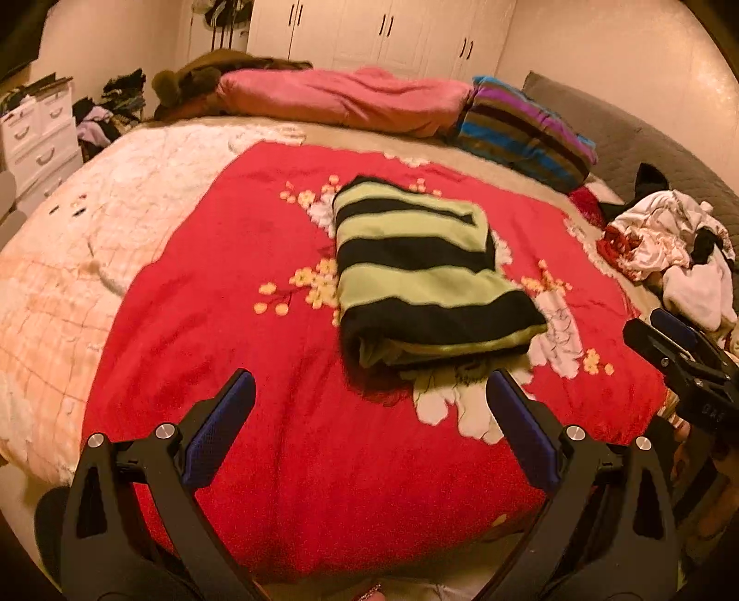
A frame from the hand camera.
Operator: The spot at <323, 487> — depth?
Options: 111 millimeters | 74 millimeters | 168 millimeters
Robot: 168 millimeters
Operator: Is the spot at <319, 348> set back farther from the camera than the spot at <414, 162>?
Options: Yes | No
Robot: No
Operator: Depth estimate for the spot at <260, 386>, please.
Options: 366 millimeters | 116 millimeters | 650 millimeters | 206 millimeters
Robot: 206 millimeters
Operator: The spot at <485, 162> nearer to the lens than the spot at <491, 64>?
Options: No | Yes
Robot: Yes
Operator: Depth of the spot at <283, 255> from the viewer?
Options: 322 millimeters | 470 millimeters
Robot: 322 millimeters
